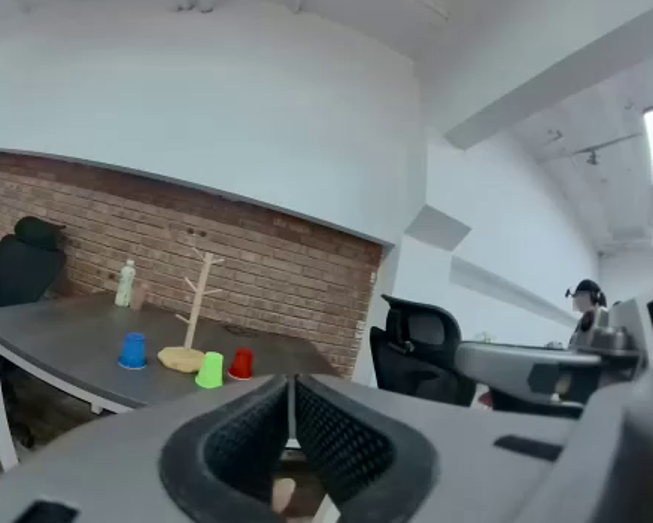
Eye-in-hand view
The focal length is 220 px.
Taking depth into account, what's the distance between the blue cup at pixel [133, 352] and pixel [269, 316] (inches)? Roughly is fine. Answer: ~32 inches
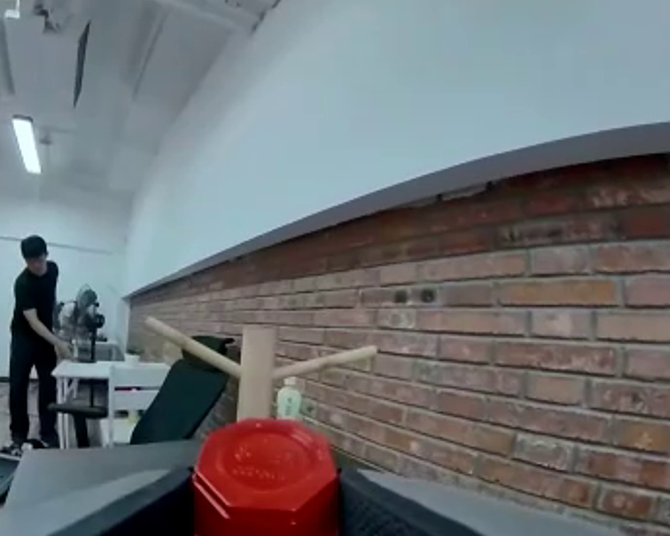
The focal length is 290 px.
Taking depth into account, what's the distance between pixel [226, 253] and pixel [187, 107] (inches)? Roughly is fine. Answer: ~76 inches
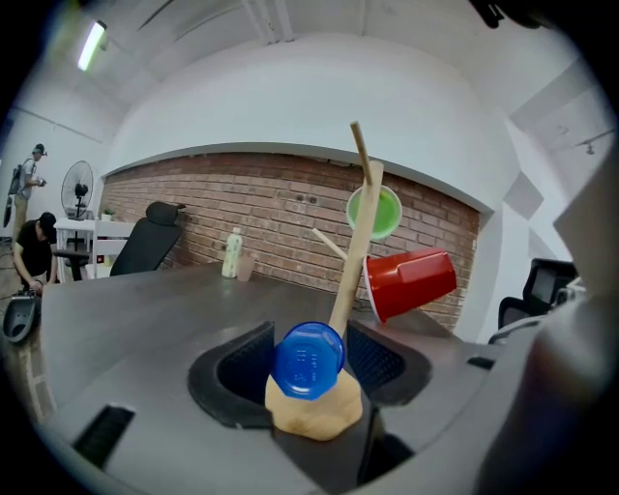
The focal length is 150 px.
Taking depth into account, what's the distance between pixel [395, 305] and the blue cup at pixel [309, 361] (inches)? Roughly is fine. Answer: ~3 inches
